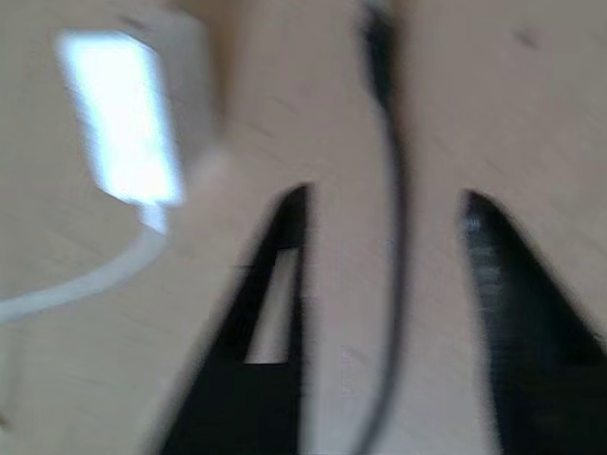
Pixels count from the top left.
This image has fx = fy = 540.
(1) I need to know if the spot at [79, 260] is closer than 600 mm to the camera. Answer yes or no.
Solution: Yes
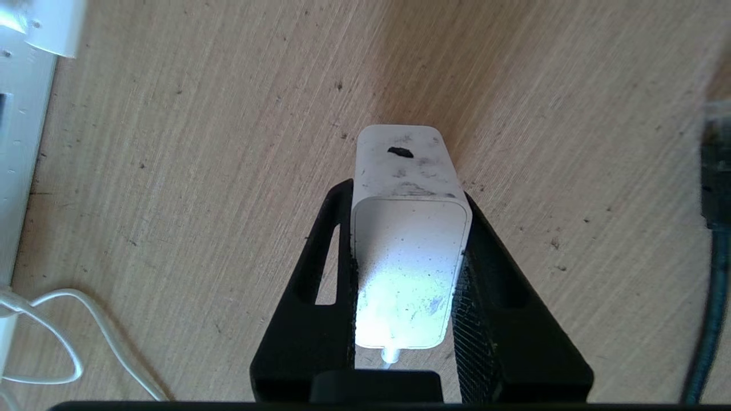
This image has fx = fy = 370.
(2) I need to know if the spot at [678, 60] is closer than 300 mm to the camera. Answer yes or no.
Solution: Yes
